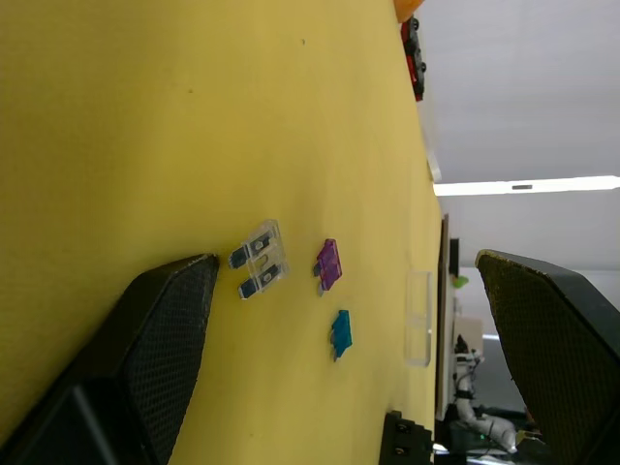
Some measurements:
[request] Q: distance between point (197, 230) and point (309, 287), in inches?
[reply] approx 2.7 in
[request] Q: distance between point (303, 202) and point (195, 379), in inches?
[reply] approx 3.3 in
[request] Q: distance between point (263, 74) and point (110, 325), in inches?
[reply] approx 3.5 in
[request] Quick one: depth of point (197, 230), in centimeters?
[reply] Its depth is about 9.0 cm.
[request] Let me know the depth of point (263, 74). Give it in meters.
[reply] 0.119 m from the camera.
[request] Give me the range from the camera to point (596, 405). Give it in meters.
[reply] Roughly 0.058 m from the viewpoint.
